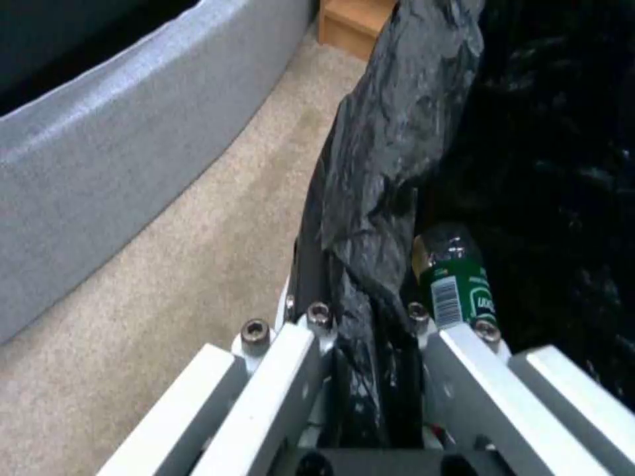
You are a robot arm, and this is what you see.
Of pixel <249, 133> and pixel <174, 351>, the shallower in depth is pixel <174, 351>.
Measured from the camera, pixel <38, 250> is 38.5 cm away.
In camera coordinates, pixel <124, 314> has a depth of 44.0 cm.
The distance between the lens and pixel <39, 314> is 42.3 cm.
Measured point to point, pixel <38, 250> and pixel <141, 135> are 16.0 cm apart.
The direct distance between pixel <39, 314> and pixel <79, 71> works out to 24.6 cm.
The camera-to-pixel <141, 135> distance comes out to 43.3 cm.
